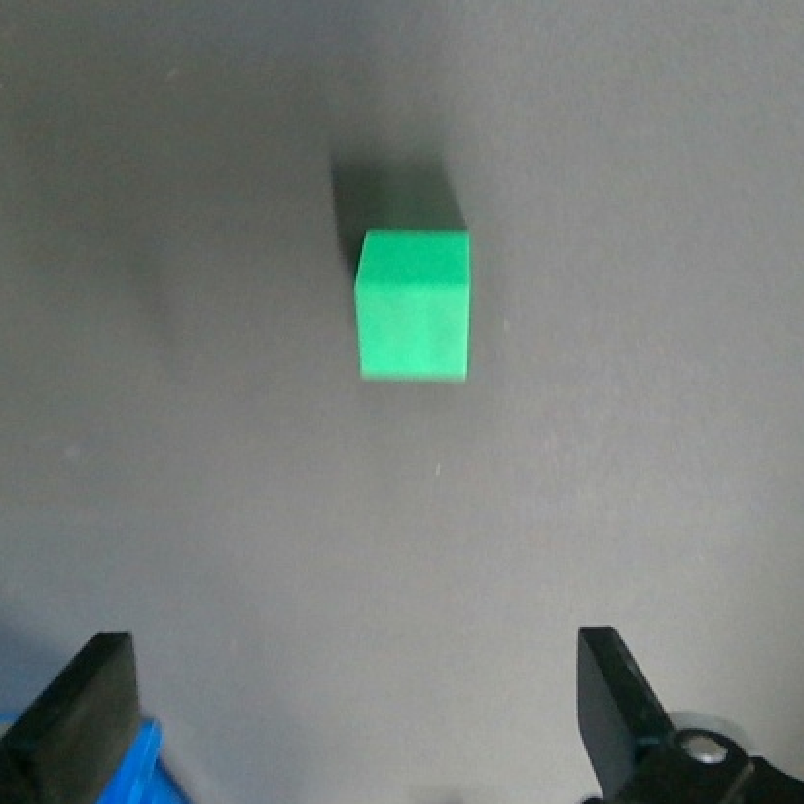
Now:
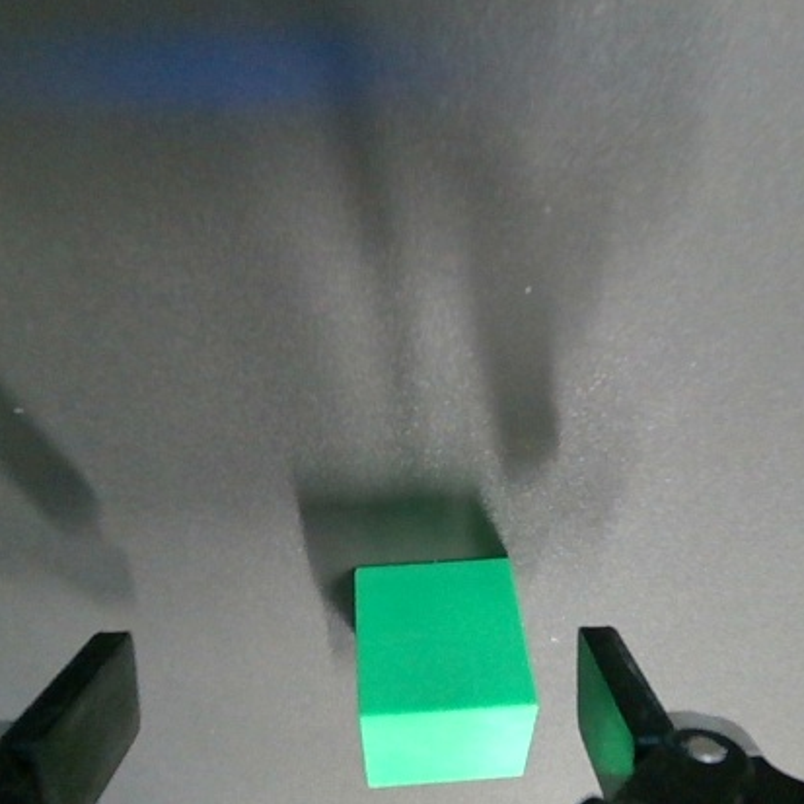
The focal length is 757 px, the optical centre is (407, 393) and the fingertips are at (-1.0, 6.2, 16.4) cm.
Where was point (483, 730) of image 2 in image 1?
[437, 317]
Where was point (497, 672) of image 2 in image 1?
[448, 274]
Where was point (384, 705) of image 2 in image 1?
[372, 282]
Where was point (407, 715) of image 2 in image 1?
[387, 286]
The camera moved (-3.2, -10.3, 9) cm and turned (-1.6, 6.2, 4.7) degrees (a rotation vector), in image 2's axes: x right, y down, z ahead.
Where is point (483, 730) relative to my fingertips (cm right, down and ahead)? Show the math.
Match in image 1: (437, 317)
Lens distortion: small
Without the rotation = (437, 317) rotated by (1.6, -6.2, -4.7) degrees = (348, 297)
Disparity in y = 297 - 730 = -433 px
Pixels from centre = 297 - 393 = -96 px
Depth = (focal length × move down - pixels from centre × move ahead) / disparity = (757 × (-10.3) - (-96) × 9) / (-433) = (-7797.1 - (-864)) / (-433) = -6933.1 / (-433) = 16.0 cm
Right of the camera = (x - centre x) × depth / focal length = (483 - 407) × 16.0 / 757 = 1.6 cm
Down from the camera = (y - centre y) × depth / focal length = (730 - 393) × 16.0 / 757 = 7.1 cm
From the fingertips = (right, down, depth) - fingertips = (1.6, 7.1, 16.0) - (-1.0, 6.2, 16.4) = (2.6, 0.9, -0.4) cm
Would closing now pinch that exact spot? maybe
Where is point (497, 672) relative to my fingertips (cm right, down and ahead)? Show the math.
Match in image 1: (448, 274)
Lens distortion: small
Without the rotation = (448, 274) rotated by (1.6, -6.2, -4.7) degrees = (355, 253)
Disparity in y = 253 - 672 = -419 px
Pixels from centre = 253 - 393 = -140 px
Depth = (focal length × move down - pixels from centre × move ahead) / disparity = (757 × (-10.3) - (-140) × 9) / (-419) = (-7797.1 - (-1260)) / (-419) = -6537.1 / (-419) = 15.6 cm
Right of the camera = (x - centre x) × depth / focal length = (497 - 407) × 15.6 / 757 = 1.9 cm
Down from the camera = (y - centre y) × depth / focal length = (672 - 393) × 15.6 / 757 = 5.7 cm
From the fingertips = (right, down, depth) - fingertips = (1.9, 5.7, 15.6) - (-1.0, 6.2, 16.4) = (2.9, -0.5, -0.8) cm
Would closing now pinch that exact spot? maybe
